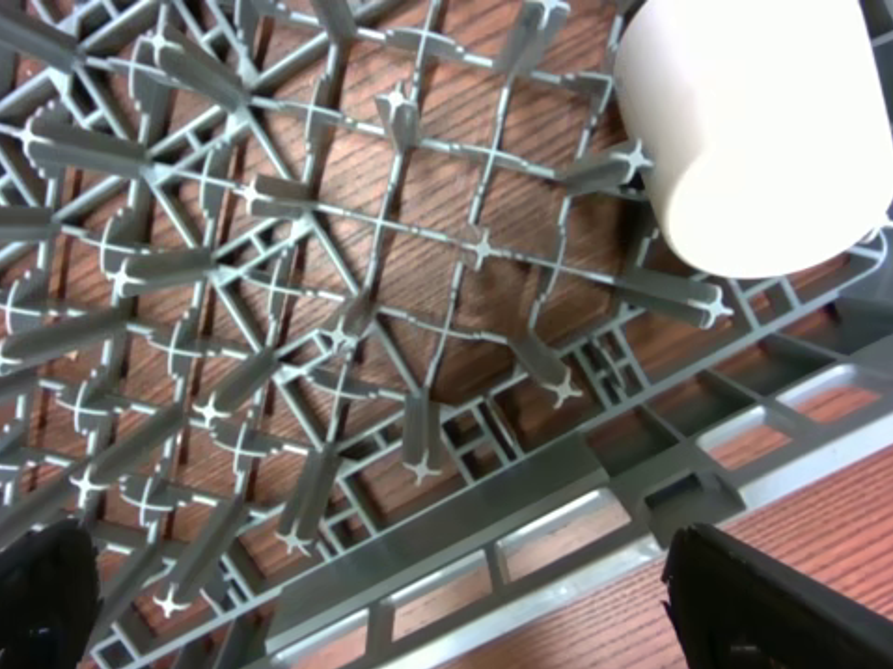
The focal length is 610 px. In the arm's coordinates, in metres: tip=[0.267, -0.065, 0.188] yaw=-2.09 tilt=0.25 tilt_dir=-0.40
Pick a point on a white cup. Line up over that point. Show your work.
White cup: pixel (750, 95)
Where the gripper would land: (397, 333)
Gap right in the image ≈ 0.096 m
Gap up in the image ≈ 0.086 m
Image right, in the arm's axes = (cos(yaw), sin(yaw)) = (cos(-2.09), sin(-2.09)) = (-0.496, -0.868)
Image up, in the arm's axes = (-sin(yaw), cos(yaw)) = (0.868, -0.496)
Move = gap right × image right + gap up × image up = 0.096 × (-0.496, -0.868) + 0.086 × (0.868, -0.496) = (0.027, -0.126) m
New position = tip + move = (0.267, -0.065) + (0.027, -0.126) = (0.294, -0.191) m
Distance to move = √(0.027² + (-0.126)²) = 0.129 m
Lined up before the move (within 0.02 m)? 0.129 ≥ 0.02, so no
